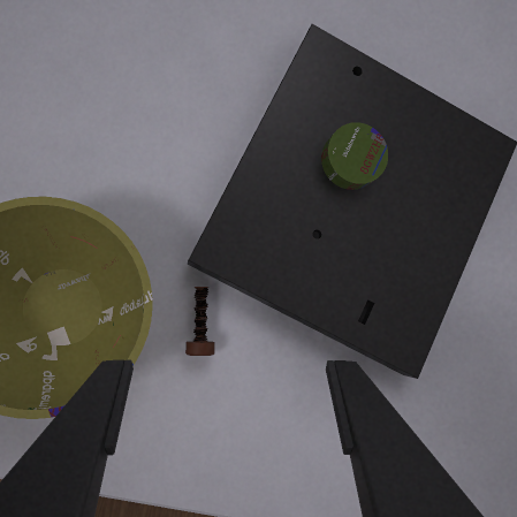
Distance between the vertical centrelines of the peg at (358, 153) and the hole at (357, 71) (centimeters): 5.2
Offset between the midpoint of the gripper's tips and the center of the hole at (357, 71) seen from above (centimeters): 17.2
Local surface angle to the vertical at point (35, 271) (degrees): 42
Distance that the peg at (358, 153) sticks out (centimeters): 1.1
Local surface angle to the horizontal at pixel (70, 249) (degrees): 52
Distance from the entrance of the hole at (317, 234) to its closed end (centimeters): 0.4
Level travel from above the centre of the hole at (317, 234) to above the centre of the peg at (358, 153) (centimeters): 4.6
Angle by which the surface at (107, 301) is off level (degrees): 49
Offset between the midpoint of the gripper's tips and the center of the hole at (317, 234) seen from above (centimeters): 8.2
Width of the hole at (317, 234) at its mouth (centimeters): 0.5
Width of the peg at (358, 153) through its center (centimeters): 3.3
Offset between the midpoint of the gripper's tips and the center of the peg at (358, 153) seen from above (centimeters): 12.6
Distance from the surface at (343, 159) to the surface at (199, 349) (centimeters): 12.3
